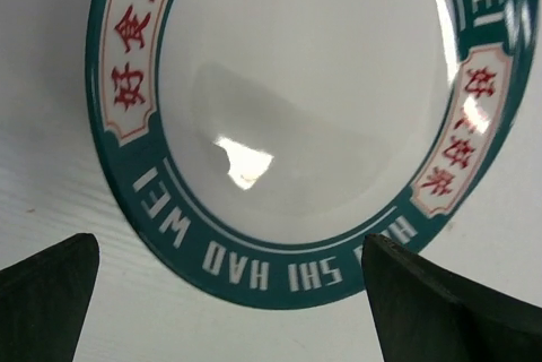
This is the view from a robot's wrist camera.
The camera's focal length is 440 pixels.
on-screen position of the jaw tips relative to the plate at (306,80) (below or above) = below
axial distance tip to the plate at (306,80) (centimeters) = 9.2
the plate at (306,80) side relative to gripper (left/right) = right
